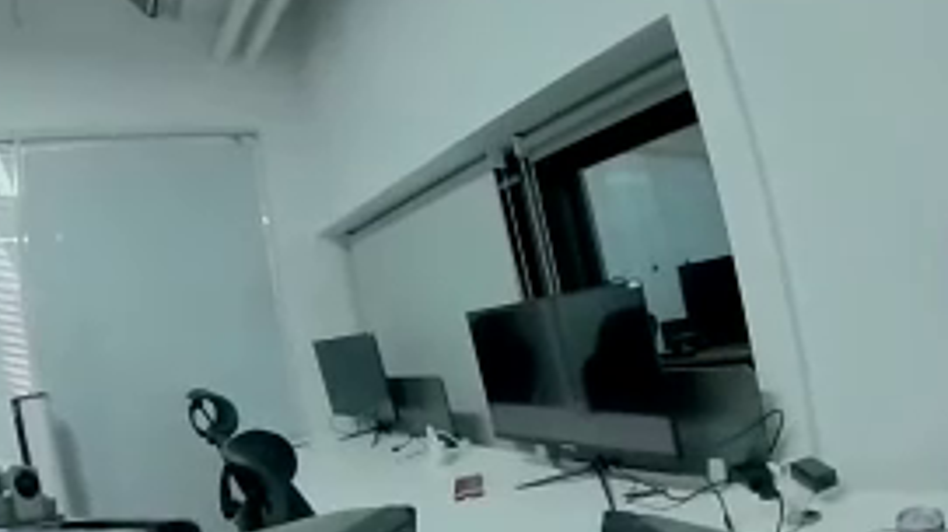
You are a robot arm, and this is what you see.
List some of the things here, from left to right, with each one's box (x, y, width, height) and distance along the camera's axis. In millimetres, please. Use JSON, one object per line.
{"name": "black mesh office chair", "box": [189, 388, 122, 144], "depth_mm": 877}
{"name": "black computer monitor", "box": [315, 332, 80, 95], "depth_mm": 2164}
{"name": "black computer monitor", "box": [388, 374, 67, 60], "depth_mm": 1981}
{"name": "black computer monitor", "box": [469, 287, 210, 175], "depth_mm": 1142}
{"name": "black computer monitor", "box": [679, 256, 70, 94], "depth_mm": 1396}

